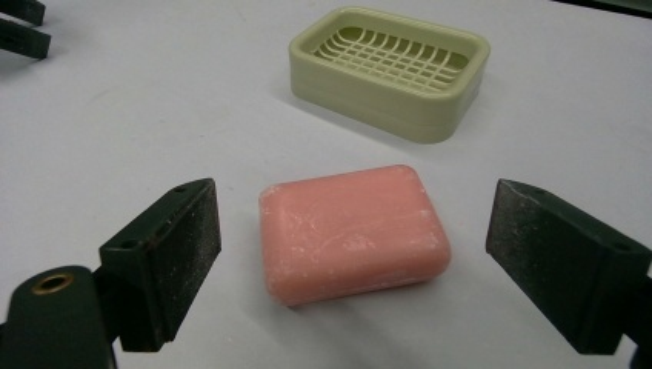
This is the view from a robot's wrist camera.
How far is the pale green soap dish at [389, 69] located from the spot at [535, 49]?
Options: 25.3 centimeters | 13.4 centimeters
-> 13.4 centimeters
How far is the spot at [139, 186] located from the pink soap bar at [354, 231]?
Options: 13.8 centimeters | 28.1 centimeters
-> 13.8 centimeters
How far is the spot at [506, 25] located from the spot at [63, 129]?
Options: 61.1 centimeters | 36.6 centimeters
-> 36.6 centimeters
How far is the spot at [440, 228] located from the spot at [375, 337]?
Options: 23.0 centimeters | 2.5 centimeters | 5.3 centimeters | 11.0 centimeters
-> 5.3 centimeters
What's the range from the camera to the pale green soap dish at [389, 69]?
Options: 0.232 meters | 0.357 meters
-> 0.232 meters
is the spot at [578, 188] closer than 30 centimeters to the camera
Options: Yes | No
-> Yes
